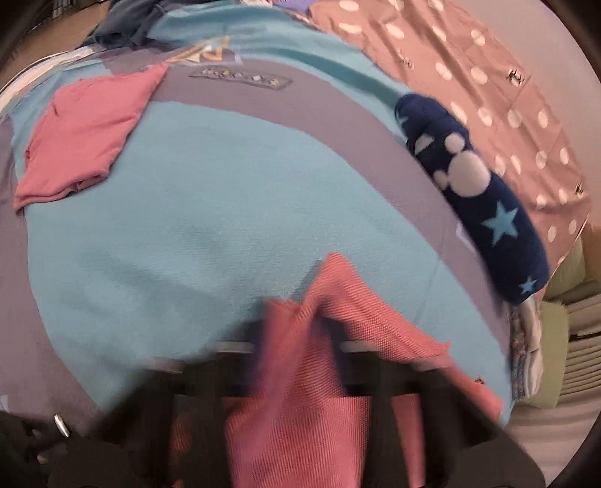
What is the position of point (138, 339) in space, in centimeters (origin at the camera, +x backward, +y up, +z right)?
(-9.4, -5.1, -8.5)

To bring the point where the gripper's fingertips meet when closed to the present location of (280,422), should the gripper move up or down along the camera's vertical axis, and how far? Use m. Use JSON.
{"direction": "down", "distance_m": 0.054}

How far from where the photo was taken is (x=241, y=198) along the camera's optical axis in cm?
14.4

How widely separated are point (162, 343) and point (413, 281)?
180mm

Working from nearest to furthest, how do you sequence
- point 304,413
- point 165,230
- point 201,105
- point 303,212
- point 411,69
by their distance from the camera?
point 304,413, point 165,230, point 303,212, point 201,105, point 411,69

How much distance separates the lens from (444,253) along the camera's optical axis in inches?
7.75

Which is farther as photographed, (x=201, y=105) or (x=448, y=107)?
(x=448, y=107)

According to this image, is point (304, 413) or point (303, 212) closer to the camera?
point (304, 413)

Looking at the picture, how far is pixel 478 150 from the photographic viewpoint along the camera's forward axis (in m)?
0.42

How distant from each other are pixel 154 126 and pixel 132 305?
0.679 feet

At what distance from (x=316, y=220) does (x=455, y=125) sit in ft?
0.89

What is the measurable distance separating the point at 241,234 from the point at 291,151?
80 mm

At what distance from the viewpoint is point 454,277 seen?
0.639ft

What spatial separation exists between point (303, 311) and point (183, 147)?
0.16m

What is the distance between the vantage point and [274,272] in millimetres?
132

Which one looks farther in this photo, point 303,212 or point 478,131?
point 478,131

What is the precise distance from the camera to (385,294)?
15.4 centimetres

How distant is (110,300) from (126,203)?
0.240 ft

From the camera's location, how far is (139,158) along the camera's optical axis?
0.539 ft

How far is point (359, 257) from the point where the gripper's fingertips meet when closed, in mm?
56

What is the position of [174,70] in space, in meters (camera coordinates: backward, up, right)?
(-0.264, 0.295, -0.208)

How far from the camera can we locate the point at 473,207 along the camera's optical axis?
0.23m

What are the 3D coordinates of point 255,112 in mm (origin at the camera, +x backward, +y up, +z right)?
(-197, 129, -41)

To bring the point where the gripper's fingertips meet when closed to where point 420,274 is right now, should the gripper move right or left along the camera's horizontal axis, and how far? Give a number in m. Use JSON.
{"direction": "right", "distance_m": 0.102}

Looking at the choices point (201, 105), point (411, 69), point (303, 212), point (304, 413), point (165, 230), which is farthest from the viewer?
point (411, 69)

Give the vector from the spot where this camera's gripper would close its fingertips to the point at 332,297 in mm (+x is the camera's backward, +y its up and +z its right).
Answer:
(0, 6, 19)

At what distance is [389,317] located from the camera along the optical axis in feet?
0.46
